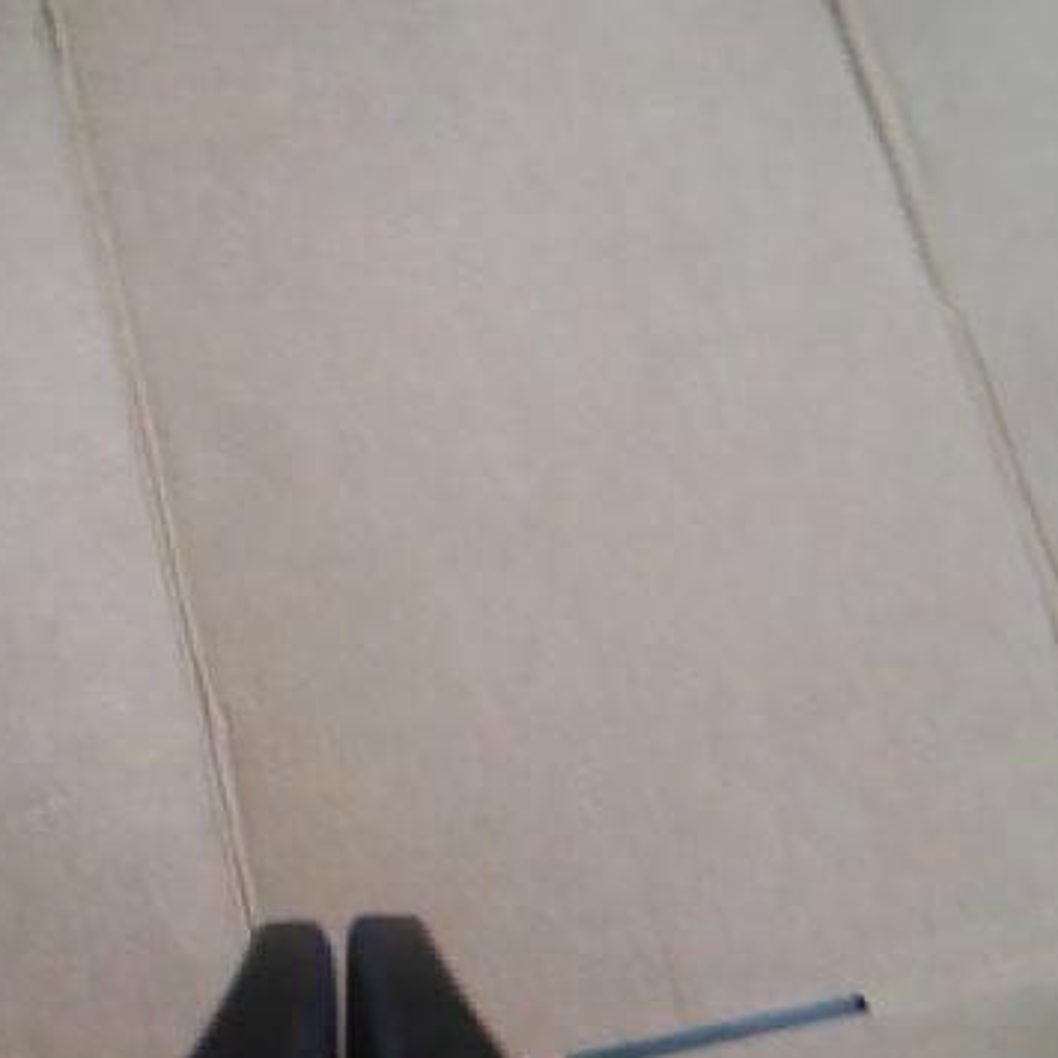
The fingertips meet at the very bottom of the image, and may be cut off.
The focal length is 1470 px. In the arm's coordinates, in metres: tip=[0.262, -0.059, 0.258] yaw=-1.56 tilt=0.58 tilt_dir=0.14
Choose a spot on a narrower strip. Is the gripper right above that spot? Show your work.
Narrower strip: at (773, 1020)
Spot straight below the gripper: (420, 988)
Gap right in the picture ≈ 0.070 m
Gap up in the picture ≈ -0.008 m
Picture right, in the arm's axes = (cos(yaw), sin(yaw)) = (cos(-1.56), sin(-1.56)) = (0.011, -1.000)
Picture up, in the arm's axes = (-sin(yaw), cos(yaw)) = (1.000, 0.011)
Move = gap right × picture right + gap up × picture up = 0.070 × (0.011, -1.000) + (-0.008) × (1.000, 0.011) = (-0.007, -0.070) m
New position = tip + move = (0.262, -0.059) + (-0.007, -0.070) = (0.255, -0.129) m
Distance to move = √((-0.007)² + (-0.070)²) = 0.070 m
Lined up (within 0.02 m)? 0.070 ≥ 0.02, so no
